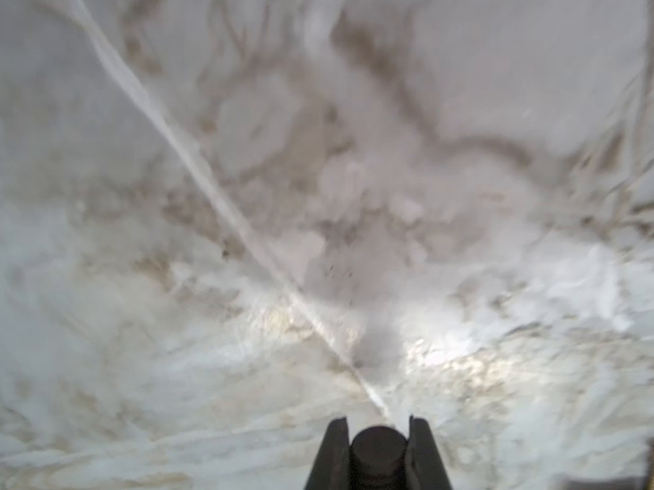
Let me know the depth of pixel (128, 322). 142 millimetres
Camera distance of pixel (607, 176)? 103 millimetres
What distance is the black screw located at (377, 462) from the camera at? 77 millimetres
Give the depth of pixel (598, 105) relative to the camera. 97 millimetres
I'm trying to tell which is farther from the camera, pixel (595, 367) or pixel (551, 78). pixel (595, 367)
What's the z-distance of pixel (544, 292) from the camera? 117 millimetres
